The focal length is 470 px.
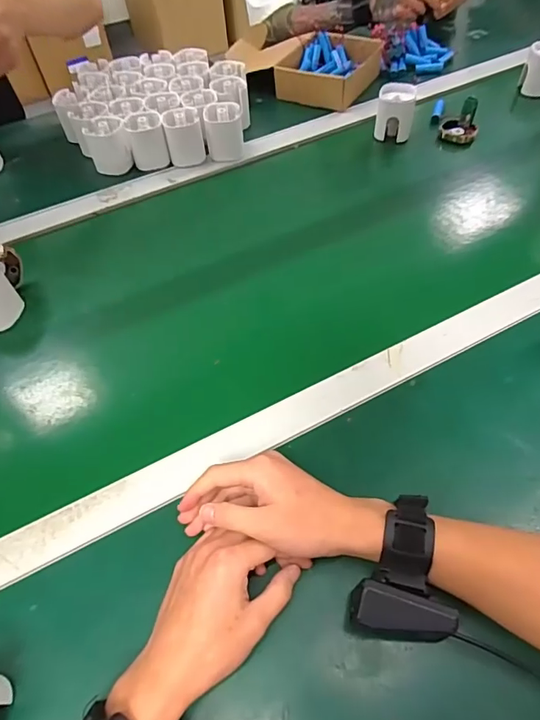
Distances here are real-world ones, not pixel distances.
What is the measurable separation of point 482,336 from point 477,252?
20.9 cm

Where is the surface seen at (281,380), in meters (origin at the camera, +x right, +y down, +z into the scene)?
(0.017, 0.032, 0.713)

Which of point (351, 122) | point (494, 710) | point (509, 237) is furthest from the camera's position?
point (351, 122)

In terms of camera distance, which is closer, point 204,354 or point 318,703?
point 318,703

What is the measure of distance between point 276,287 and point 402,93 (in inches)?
14.07

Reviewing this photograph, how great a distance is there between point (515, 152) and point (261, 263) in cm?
43.5

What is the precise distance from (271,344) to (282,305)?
62mm

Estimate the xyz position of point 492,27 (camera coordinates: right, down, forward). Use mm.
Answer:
(578, -863, 1210)

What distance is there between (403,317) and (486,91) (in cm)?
45.9

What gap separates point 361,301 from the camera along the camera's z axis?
2.324 feet

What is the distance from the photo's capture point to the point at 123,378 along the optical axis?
23.27 inches

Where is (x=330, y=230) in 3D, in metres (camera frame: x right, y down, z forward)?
(0.089, -0.190, 0.684)

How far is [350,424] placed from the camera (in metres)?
0.443

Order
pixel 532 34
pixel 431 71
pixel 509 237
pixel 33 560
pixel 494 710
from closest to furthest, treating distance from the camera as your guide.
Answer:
1. pixel 494 710
2. pixel 33 560
3. pixel 509 237
4. pixel 431 71
5. pixel 532 34

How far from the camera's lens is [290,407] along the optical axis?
452mm

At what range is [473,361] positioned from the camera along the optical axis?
477 mm

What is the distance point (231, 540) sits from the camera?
347 millimetres

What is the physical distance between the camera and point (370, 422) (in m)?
0.445

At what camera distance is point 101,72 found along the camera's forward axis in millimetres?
797

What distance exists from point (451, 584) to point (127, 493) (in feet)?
0.895

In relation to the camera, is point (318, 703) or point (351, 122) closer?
point (318, 703)

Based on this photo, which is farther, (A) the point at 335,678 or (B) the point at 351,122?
(B) the point at 351,122

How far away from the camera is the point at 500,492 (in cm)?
40.2
